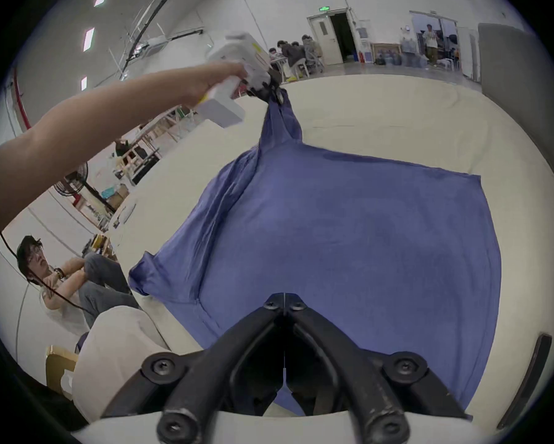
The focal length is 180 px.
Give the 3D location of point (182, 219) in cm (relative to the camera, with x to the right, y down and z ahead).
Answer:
(-23.0, -0.4, 39.0)

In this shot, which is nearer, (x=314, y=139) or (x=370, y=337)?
(x=370, y=337)

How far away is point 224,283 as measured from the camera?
9.31 inches

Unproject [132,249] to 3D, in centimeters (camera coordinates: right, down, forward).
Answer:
(-44.8, 8.7, 42.2)

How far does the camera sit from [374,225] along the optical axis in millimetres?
209

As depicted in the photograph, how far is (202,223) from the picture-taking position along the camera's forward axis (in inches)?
12.37

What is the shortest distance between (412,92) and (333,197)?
666 millimetres

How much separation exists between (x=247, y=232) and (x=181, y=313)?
174 millimetres

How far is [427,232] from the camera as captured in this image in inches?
6.75

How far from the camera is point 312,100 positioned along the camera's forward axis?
1.975ft

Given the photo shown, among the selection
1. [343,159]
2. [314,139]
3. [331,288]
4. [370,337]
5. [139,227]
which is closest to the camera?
[370,337]

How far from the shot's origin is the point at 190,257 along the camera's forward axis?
0.937ft

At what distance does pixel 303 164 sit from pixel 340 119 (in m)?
0.230

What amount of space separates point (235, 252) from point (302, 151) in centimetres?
25.6

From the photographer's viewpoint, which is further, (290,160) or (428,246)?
(290,160)

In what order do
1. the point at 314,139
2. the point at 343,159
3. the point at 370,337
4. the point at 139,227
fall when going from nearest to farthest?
the point at 370,337
the point at 343,159
the point at 314,139
the point at 139,227

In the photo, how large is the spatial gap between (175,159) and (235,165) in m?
0.597

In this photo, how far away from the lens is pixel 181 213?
16.14 inches

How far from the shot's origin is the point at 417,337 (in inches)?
4.48

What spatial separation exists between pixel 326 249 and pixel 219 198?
0.230 metres

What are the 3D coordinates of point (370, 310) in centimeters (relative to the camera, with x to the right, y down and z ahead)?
(9.8, 9.4, 15.3)

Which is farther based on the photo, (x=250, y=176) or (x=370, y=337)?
(x=250, y=176)

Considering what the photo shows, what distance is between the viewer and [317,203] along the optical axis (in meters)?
0.264
